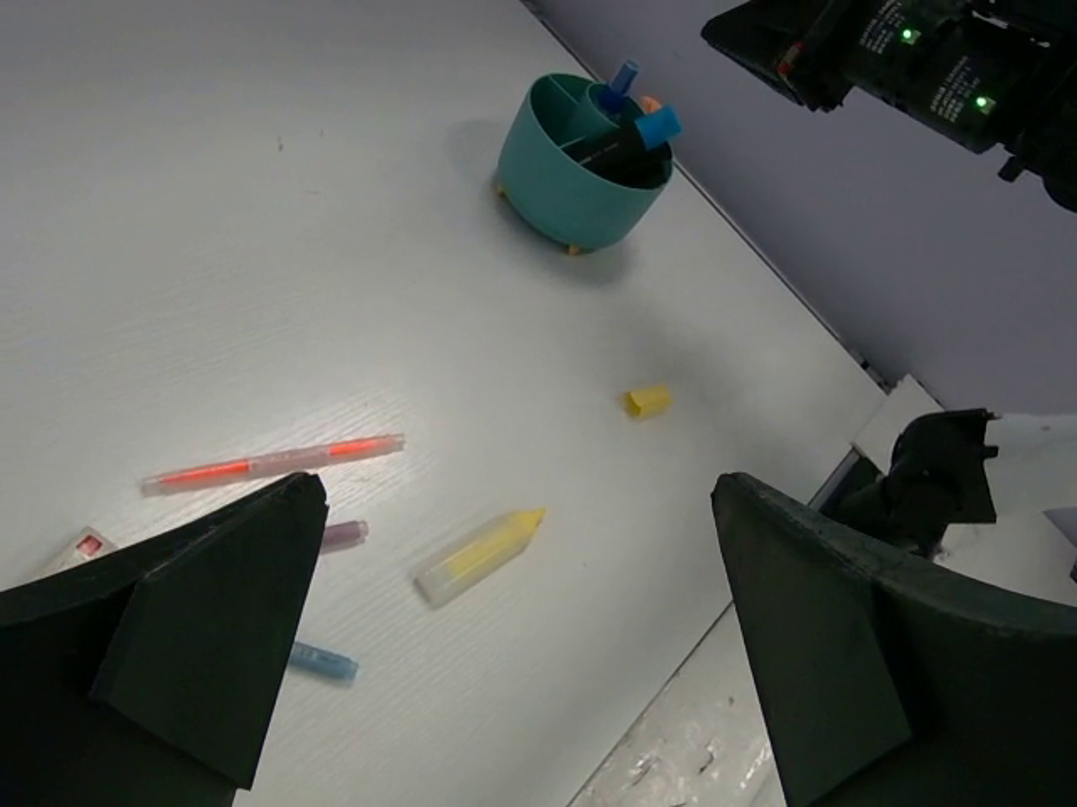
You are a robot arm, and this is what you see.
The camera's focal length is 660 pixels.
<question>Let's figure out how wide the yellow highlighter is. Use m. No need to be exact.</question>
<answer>0.03</answer>
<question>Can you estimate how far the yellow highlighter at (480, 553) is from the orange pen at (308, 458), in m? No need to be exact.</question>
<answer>0.12</answer>
